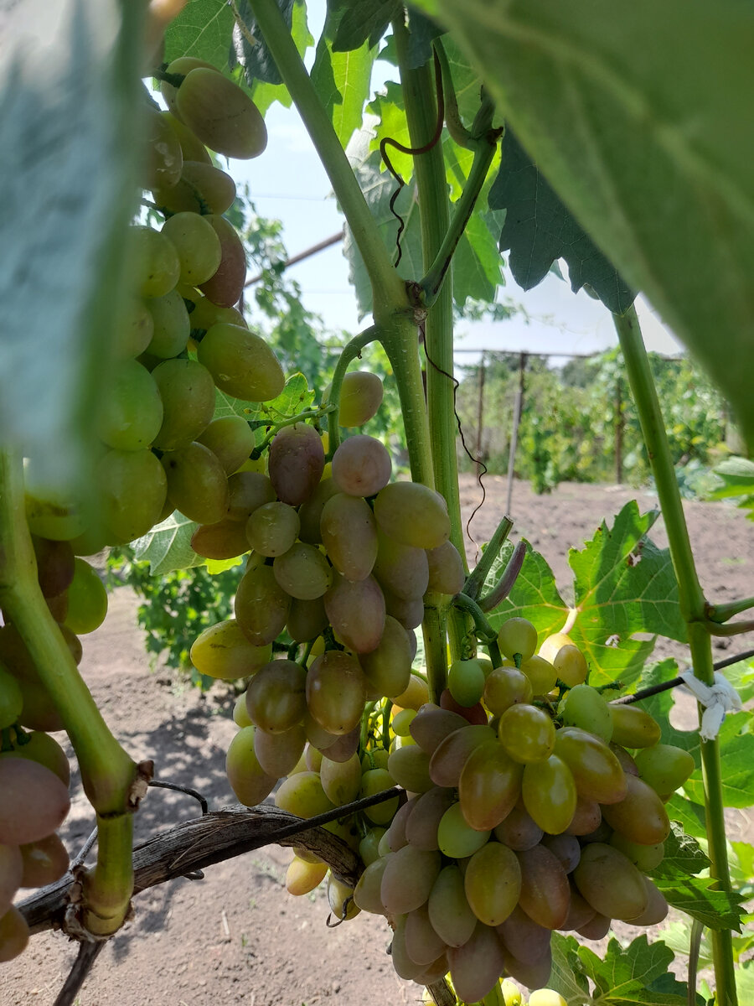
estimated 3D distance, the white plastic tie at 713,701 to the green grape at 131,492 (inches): 10
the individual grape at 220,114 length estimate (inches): 1
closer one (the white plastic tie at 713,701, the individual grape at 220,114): individual grape
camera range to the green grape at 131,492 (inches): 9
